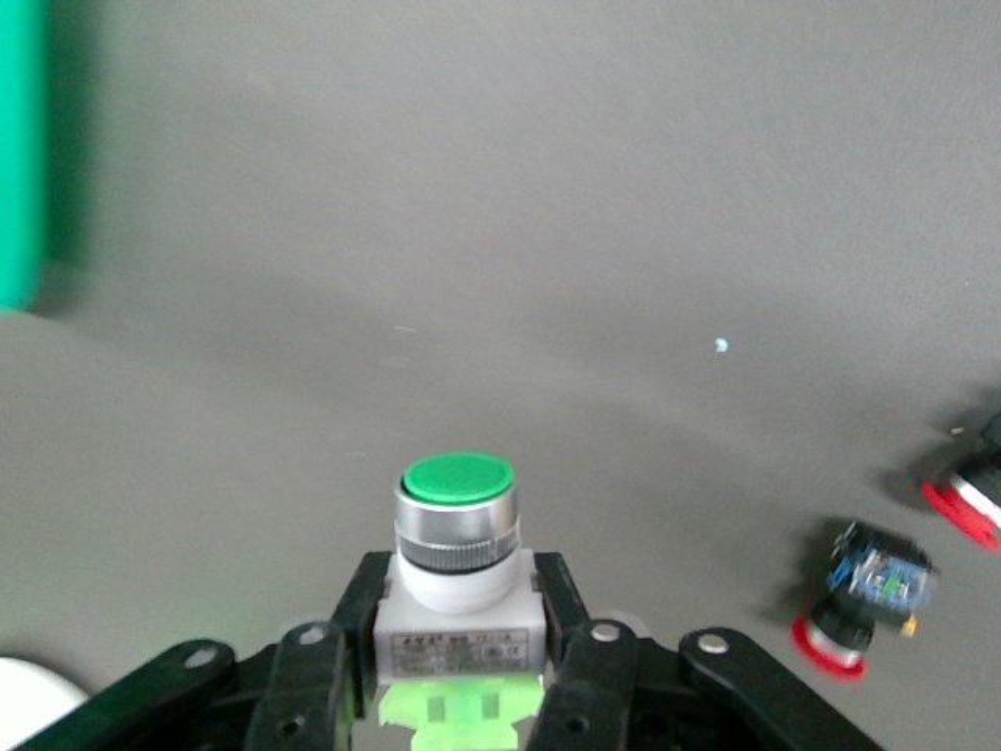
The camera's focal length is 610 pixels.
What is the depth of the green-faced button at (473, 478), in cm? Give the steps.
Real size ≈ 2.4 cm
Endpoints: (402, 478), (513, 478)
Size in pixels = 513 - 402 = 111 px
Distance from the camera = focal length × real size / size in pixels = 610 × 2.4 / 111 = 13.2 cm
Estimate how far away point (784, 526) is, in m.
0.316
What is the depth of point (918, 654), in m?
0.331
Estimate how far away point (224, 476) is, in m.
0.380
